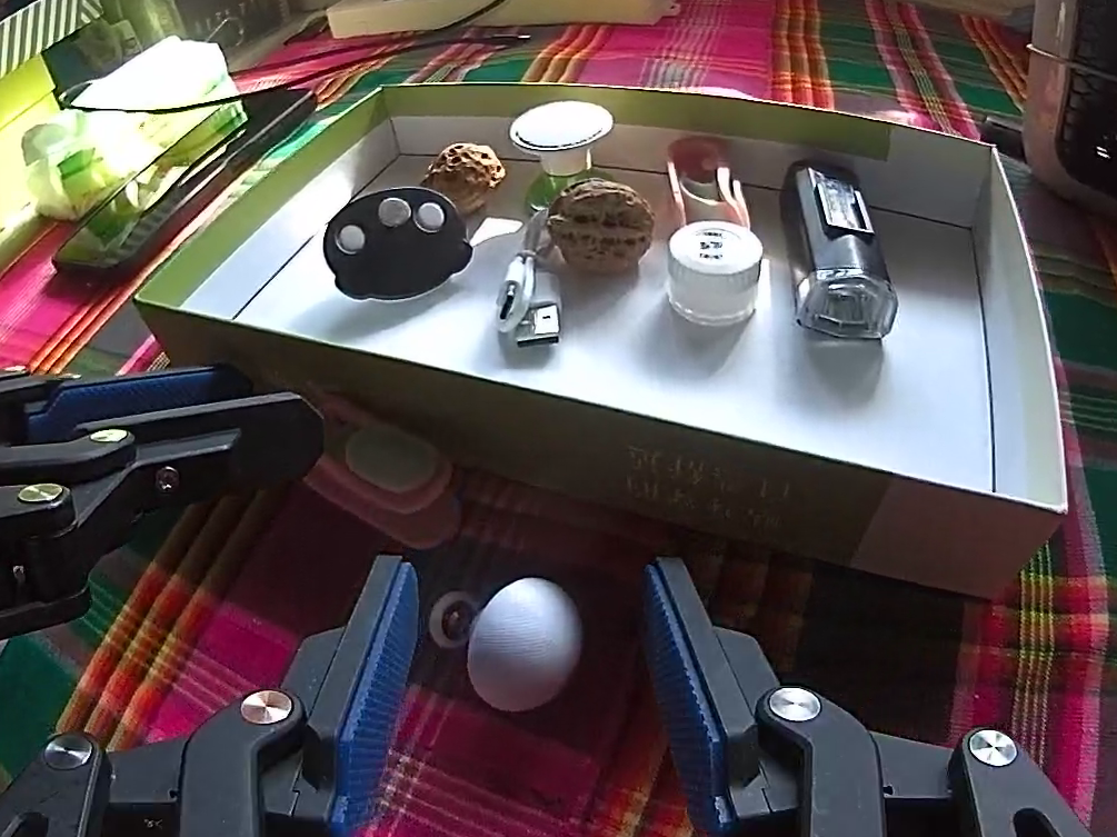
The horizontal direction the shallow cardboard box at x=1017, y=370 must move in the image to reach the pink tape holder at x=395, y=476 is left.
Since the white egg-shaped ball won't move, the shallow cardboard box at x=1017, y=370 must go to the left in the image to meet it.
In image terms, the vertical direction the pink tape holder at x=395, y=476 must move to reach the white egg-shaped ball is down.
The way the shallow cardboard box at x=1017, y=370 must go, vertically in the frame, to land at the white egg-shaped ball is down.
